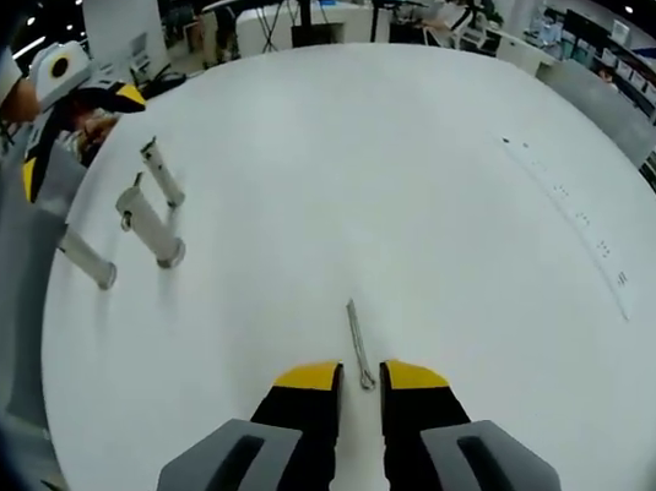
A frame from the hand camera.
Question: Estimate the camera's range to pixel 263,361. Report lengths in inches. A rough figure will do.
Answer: It's about 5 in away.

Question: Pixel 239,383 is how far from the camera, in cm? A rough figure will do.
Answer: The camera is 12 cm from pixel 239,383.

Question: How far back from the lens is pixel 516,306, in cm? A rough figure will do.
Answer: Roughly 14 cm.

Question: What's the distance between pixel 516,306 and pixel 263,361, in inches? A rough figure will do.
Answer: Best guess: 7 in.

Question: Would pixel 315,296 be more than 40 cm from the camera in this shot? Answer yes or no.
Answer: no

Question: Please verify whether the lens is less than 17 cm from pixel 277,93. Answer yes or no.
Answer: no

